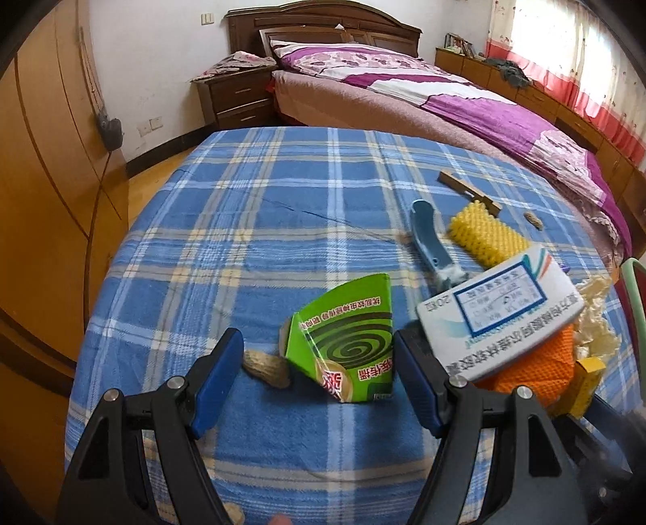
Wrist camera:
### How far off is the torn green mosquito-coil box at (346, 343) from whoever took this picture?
It's roughly 11.4 cm from the lens.

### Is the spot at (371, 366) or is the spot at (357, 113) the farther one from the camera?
Looks like the spot at (357, 113).

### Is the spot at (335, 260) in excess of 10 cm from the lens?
yes

